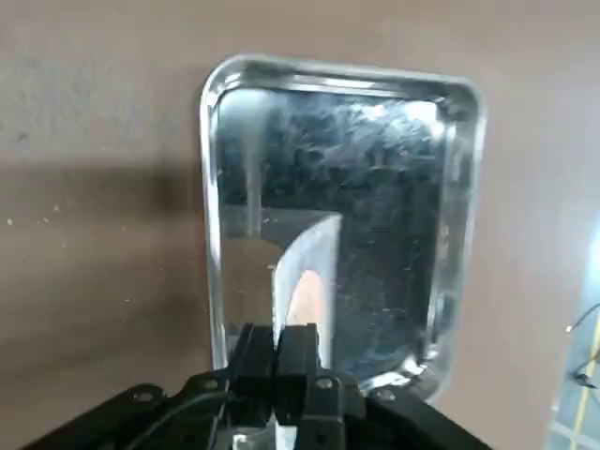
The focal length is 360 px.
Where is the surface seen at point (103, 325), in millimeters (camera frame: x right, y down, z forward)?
(-111, 54, 201)

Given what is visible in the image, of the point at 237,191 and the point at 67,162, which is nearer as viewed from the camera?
the point at 67,162

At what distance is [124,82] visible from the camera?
180 millimetres

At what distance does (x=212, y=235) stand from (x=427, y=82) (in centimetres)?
17.1

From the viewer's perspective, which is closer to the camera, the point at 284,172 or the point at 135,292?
the point at 135,292

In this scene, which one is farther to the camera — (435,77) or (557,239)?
(557,239)

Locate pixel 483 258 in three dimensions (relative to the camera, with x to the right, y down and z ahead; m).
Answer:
(0.167, 0.027, 0.333)

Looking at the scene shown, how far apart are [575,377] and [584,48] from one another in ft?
8.446

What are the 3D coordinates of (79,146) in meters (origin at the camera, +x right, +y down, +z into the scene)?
(-0.110, -0.041, 0.177)

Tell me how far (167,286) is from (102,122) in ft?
0.312

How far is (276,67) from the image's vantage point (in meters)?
0.192

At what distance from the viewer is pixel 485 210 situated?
0.320m

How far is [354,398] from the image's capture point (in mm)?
100

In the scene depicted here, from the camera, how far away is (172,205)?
0.667 feet

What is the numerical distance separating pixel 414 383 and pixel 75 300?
0.901 feet

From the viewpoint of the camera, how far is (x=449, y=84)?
247 millimetres

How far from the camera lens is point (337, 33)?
0.223 m

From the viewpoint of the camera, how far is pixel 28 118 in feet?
0.545

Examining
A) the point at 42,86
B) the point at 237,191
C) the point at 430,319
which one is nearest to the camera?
the point at 42,86

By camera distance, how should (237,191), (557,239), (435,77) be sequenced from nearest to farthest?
(237,191) → (435,77) → (557,239)

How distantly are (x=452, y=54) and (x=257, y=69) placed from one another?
0.522 ft

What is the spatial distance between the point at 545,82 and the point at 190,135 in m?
0.308

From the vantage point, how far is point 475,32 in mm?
270
